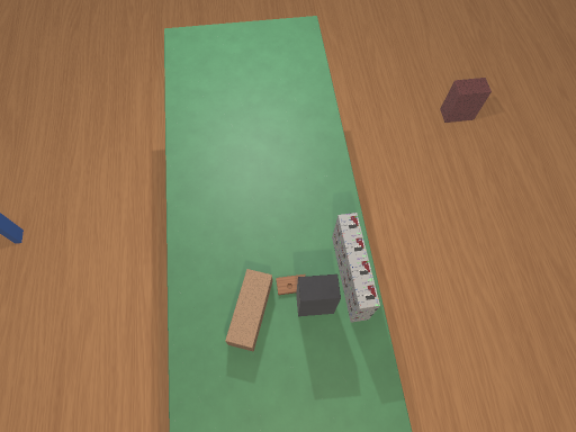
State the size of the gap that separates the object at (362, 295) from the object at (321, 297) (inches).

1.3 inches

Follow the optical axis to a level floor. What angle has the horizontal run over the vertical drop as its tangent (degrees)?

26°

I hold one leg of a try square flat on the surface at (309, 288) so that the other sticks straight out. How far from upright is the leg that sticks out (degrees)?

0°

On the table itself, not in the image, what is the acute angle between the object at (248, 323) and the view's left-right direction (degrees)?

76°

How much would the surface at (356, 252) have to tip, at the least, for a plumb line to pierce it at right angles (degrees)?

0°

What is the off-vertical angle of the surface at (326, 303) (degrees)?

2°

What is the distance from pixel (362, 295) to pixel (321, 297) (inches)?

3.8 inches

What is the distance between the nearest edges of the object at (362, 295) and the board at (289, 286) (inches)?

3.7 inches

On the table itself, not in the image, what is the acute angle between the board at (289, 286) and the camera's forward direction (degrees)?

81°

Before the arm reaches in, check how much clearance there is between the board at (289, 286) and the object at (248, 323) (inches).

0.4 inches

